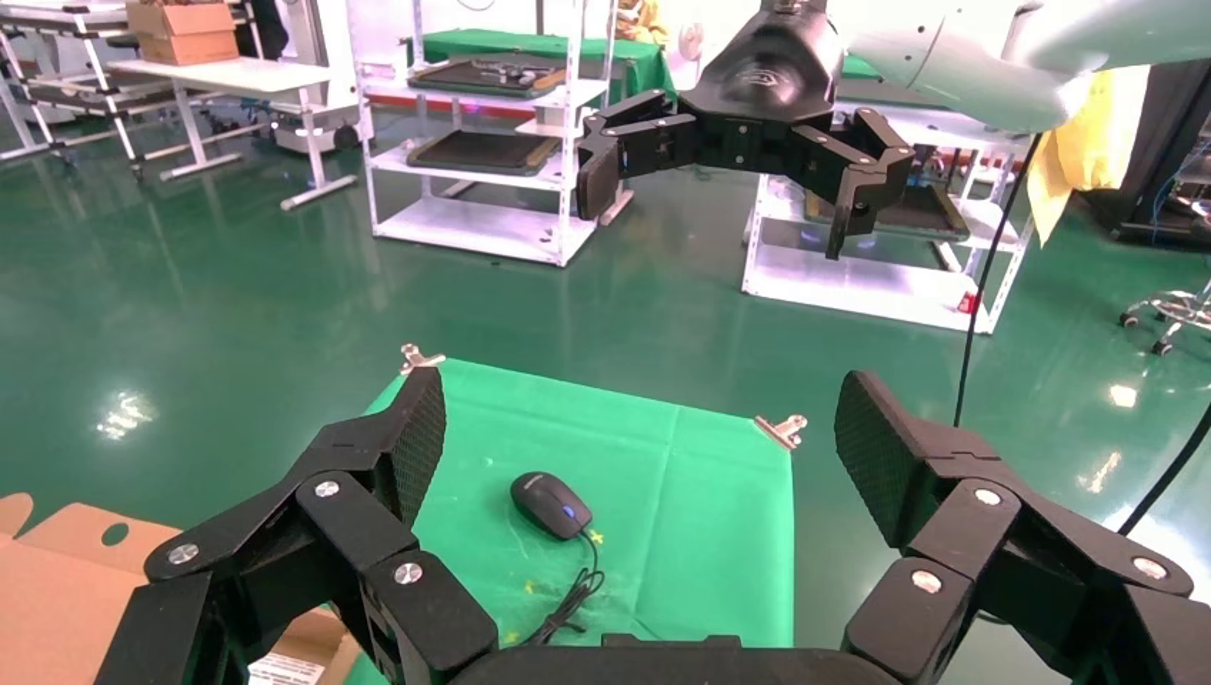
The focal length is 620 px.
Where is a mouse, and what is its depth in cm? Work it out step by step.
Pixel: (549, 503)
Edge pixels: (520, 475), (578, 533)
Span in the image = sqrt((578 - 520)^2 + (533 - 475)^2) = 82 px
Real span ≈ 9.8 cm
Distance from the camera = focal length * real span / span in the image = 620 * 9.8 / 82 = 74.1 cm
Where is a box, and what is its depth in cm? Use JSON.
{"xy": [187, 32], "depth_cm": 299.9}
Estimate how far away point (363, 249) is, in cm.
264.0
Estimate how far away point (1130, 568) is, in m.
0.090
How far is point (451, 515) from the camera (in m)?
0.719
